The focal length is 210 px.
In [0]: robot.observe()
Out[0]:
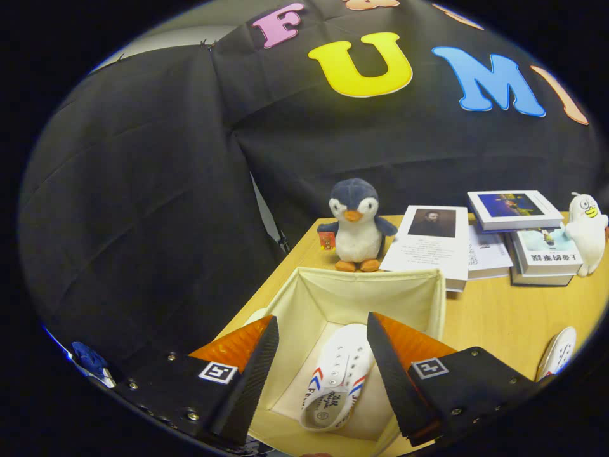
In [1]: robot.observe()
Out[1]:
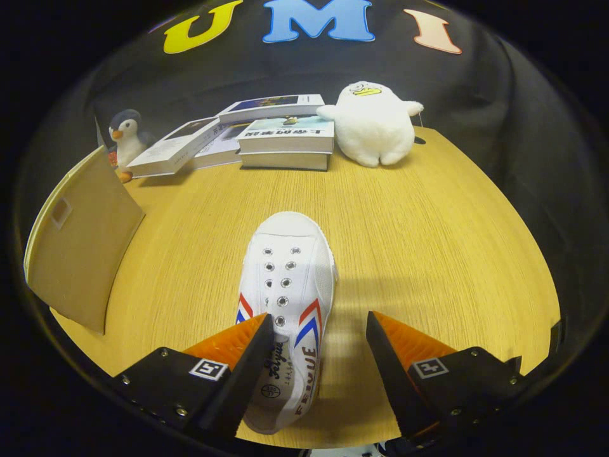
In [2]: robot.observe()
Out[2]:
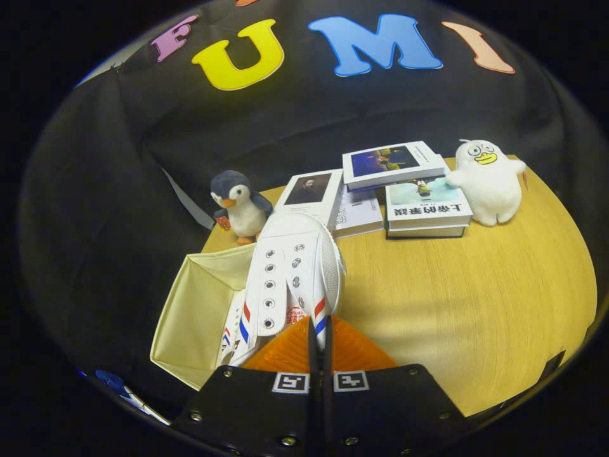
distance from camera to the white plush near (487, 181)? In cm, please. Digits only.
26.3

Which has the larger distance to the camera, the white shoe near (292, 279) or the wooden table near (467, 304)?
wooden table

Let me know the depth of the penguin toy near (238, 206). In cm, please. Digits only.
51.7

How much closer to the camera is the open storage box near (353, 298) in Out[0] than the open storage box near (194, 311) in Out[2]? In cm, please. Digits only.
8.8

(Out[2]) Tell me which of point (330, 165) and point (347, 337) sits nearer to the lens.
point (347, 337)

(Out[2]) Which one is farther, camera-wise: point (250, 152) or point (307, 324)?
point (250, 152)

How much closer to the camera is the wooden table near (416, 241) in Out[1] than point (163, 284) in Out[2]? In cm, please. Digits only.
62.4

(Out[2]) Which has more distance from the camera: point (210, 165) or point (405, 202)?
point (210, 165)

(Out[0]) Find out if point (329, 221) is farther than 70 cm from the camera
Yep.

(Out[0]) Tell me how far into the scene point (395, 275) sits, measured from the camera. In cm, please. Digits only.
21.7

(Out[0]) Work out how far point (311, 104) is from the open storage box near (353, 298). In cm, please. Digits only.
72.3

